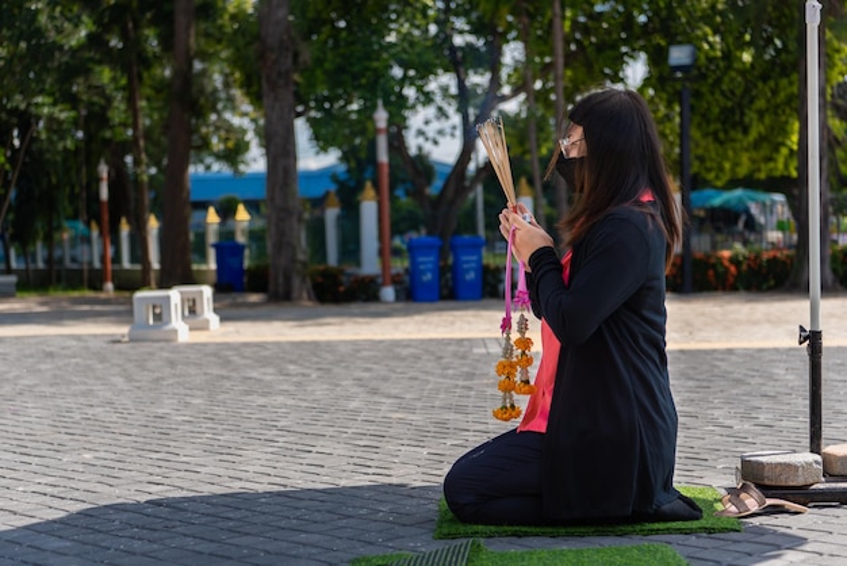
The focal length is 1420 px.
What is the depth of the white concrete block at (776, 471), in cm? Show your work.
Edges: (739, 469), (822, 469)
Actual size ~ 34.7 cm
Apparent size = 822 - 739 = 83 px
Distance from the camera = focal length * actual size / apparent size = 1420 * 34.7 / 83 = 593.7 cm
